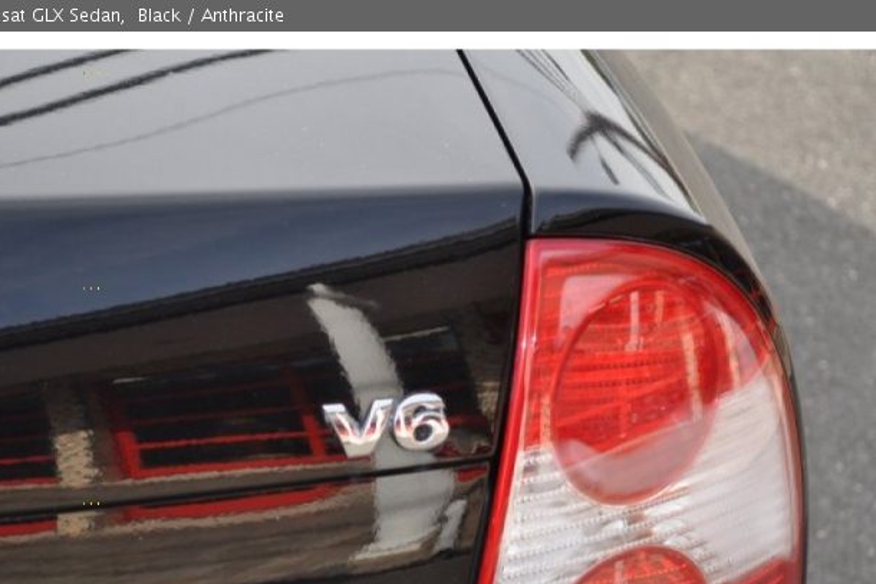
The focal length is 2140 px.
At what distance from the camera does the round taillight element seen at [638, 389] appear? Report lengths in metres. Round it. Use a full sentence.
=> From the lens, the round taillight element seen at [638, 389] is about 1.38 m away.
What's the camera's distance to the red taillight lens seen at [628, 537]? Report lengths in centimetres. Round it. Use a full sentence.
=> Relative to the camera, the red taillight lens seen at [628, 537] sits at a depth of 141 cm.
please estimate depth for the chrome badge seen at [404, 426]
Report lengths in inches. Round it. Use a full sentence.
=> The chrome badge seen at [404, 426] sits 52 in from the camera.
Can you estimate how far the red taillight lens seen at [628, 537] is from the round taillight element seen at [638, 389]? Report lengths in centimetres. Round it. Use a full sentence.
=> The Euclidean distance from the round taillight element seen at [638, 389] to the red taillight lens seen at [628, 537] measures 10 cm.
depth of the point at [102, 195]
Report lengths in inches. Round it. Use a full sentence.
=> Relative to the camera, the point at [102, 195] sits at a depth of 51 in.
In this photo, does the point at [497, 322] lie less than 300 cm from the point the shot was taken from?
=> yep
